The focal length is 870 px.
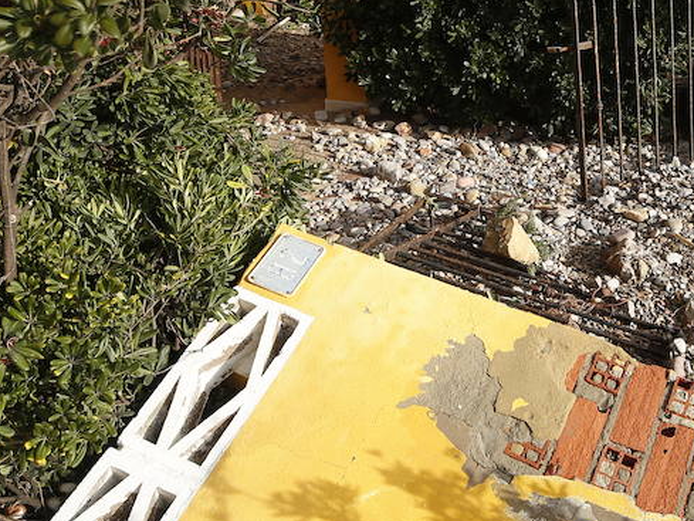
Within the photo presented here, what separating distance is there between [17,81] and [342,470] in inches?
55.6

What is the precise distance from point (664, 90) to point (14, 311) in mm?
4318

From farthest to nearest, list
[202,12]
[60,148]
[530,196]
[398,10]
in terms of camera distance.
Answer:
[398,10] > [530,196] > [60,148] > [202,12]

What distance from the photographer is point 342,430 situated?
2.85 meters

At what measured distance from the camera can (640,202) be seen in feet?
14.8

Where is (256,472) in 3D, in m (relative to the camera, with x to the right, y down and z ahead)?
(-0.24, 0.62, 2.77)

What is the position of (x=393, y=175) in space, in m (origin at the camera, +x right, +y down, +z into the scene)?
(0.30, -0.51, 5.13)

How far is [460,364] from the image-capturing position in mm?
3012

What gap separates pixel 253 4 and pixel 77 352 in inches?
41.1

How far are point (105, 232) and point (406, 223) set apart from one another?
6.29ft

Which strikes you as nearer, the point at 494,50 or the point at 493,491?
the point at 493,491

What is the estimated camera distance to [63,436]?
2.56 m

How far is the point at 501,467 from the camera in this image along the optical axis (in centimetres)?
275

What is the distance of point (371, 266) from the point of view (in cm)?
326

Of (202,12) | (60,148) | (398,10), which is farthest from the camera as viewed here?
(398,10)

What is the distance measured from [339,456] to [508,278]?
1.33 metres

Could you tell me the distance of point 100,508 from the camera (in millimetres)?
2675

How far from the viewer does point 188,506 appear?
8.85 ft

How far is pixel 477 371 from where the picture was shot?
299 cm

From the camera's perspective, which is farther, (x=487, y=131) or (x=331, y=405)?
(x=487, y=131)

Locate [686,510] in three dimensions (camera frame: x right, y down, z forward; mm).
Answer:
(1039, 766, 2573)

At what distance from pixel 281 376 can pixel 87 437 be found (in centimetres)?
59

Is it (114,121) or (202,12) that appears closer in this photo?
(202,12)
